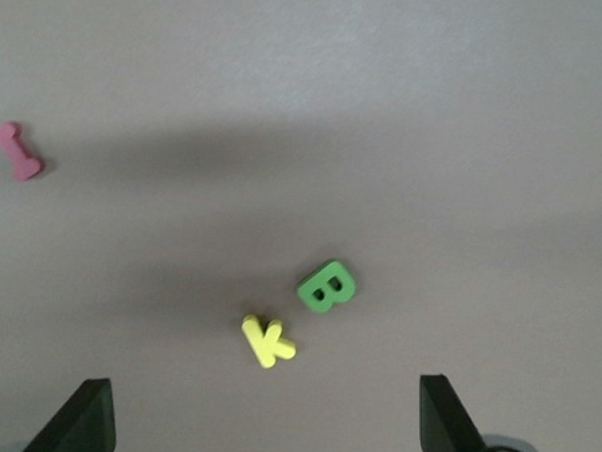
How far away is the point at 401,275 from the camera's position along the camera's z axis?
0.291 m

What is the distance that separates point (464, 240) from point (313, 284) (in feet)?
0.283

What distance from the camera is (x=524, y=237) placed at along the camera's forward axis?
0.940 feet

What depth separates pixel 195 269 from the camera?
0.923 feet

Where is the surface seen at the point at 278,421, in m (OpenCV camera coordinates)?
(-0.013, 0.115, 0.314)

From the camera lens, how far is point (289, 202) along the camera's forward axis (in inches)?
10.82

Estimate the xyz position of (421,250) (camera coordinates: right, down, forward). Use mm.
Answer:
(66, 13, 287)

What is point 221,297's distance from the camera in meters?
0.287

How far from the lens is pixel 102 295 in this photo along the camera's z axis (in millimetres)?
281

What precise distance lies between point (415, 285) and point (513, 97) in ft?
0.372

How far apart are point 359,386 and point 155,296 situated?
5.05 inches

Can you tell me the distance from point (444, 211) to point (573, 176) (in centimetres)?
7.2

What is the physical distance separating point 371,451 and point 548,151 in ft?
0.665

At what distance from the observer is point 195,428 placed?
0.310m

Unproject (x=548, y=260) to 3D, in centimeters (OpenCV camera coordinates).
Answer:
(13.9, 1.9, 29.1)

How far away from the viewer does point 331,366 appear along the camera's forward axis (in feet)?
1.001

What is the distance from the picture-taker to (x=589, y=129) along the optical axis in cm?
27.0

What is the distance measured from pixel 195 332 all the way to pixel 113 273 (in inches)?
2.18
